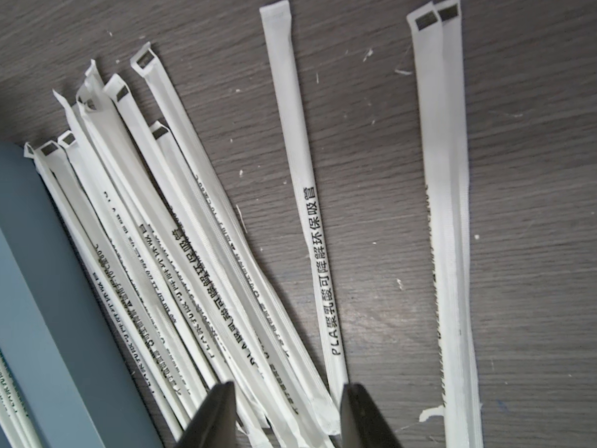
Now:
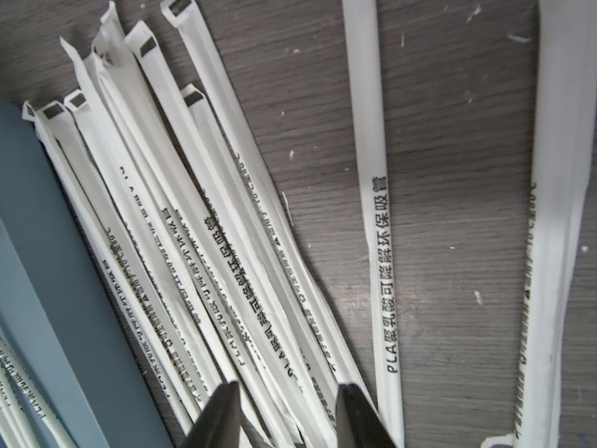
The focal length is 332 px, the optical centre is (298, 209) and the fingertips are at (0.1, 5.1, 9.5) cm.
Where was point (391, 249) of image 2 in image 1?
[325, 247]
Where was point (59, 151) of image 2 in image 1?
[54, 182]
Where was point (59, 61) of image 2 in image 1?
[54, 108]
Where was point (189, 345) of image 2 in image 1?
[168, 343]
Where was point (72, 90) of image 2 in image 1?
[64, 131]
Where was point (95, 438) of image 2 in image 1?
[92, 439]
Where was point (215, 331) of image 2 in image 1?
[188, 329]
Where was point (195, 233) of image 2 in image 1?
[165, 243]
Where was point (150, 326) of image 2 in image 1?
[134, 329]
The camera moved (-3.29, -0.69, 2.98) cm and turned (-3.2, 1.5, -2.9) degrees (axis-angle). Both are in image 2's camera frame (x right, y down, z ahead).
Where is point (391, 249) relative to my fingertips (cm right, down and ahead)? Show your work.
Match in image 1: (325, 247)
Lens distortion: small
Corrected for the turn = (325, 247) rotated by (3.2, -1.5, 2.9) degrees = (315, 229)
Shift in x = 315 - 391 = -76 px
Pixels from centre = 315 - 298 = 17 px
Depth = (focal length · move right - pixels from centre · move ahead) / shift = (332 · (-3.29) - 17 · 2.98) / (-76) = (-1092.28 - 50.66) / (-76) = -1142.94 / (-76) = 15.0 cm
Right of the camera = (x - centre x) · depth / focal length = (391 - 298) · 15.0 / 332 = 4.2 cm
Down from the camera = (y - centre y) · depth / focal length = (249 - 209) · 15.0 / 332 = 1.8 cm
Offset = (right, down, depth) - fingertips = (4.2, 1.8, 15.0) - (0.1, 5.1, 9.5) = (4.1, -3.3, 5.5) cm
Between the fingers? no
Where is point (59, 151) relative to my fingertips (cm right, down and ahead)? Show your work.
Match in image 1: (54, 182)
Lens distortion: small
Corrected for the turn = (54, 182) rotated by (3.2, -1.5, 2.9) degrees = (41, 150)
Shift in x = 41 - 59 = -18 px
Pixels from centre = 41 - 298 = -257 px
Depth = (focal length · move right - pixels from centre · move ahead) / shift = (332 · (-3.29) - (-257) · 2.98) / (-18) = (-1092.28 - (-765.86)) / (-18) = -326.42 / (-18) = 18.1 cm
Right of the camera ≈ -13.1 cm
Down from the camera ≈ -2.9 cm
Offset = (right, down, depth) - fingertips = (-13.1, -2.9, 18.1) - (0.1, 5.1, 9.5) = (-13.2, -8.0, 8.6) cm
Between the fingers? no
